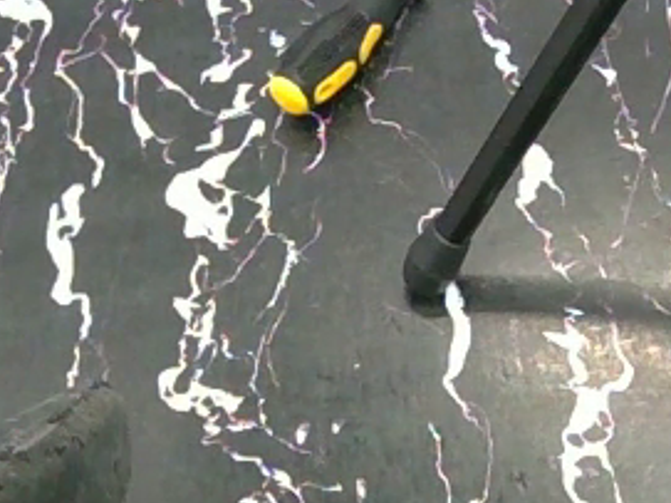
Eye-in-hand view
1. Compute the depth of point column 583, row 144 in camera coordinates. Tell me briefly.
Maybe 39.5 cm.
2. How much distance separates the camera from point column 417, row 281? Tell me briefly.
The depth is 37.0 cm.
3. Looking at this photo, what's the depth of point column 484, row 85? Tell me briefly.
It's roughly 41.9 cm from the lens.
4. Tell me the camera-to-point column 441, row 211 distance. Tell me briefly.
Approximately 35.5 cm.
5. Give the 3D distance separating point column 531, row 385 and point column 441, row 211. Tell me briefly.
Close to 6.5 cm.
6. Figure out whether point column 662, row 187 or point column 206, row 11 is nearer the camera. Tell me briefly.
Point column 662, row 187 is in front.
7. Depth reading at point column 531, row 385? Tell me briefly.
35.0 cm from the camera.
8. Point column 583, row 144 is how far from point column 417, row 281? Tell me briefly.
About 8.5 cm, straight-line.
